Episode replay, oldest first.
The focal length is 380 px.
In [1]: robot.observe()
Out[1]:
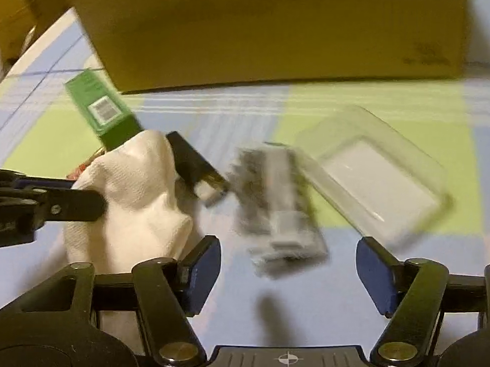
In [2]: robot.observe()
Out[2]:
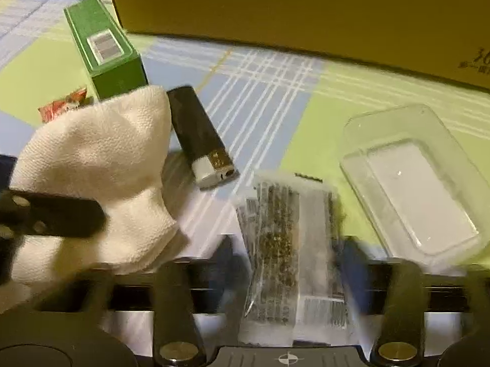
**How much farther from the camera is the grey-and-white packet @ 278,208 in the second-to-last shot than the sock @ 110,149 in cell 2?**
5.5 cm.

